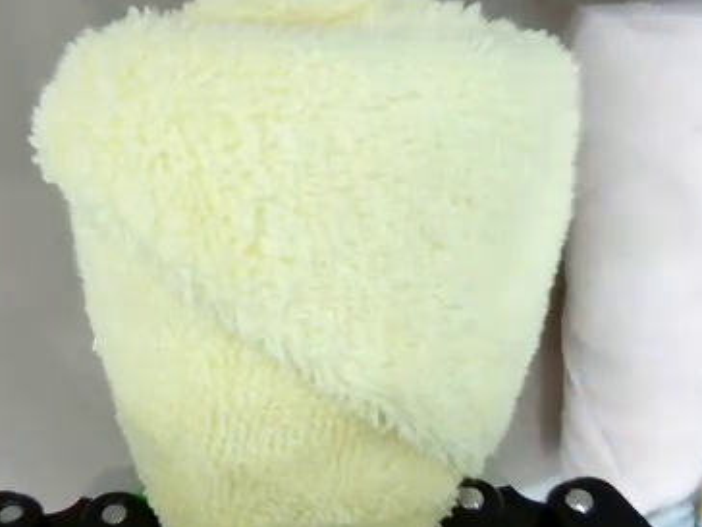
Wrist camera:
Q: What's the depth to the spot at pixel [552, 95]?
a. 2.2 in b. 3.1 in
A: b
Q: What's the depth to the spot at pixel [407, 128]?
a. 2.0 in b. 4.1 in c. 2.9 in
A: c
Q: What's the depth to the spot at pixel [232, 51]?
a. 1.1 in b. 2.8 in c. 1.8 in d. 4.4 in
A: b
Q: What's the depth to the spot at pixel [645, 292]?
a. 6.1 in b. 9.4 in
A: b
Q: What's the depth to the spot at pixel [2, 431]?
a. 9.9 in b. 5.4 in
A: a
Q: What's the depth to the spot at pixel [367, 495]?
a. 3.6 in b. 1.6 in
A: a
